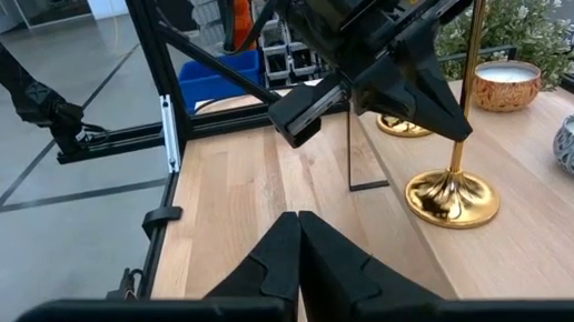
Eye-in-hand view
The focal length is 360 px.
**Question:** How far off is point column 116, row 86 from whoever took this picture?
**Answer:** about 3.604 m

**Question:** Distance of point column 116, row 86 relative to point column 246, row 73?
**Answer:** about 1.958 m

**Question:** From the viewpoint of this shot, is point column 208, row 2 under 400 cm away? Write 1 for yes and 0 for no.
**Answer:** 1

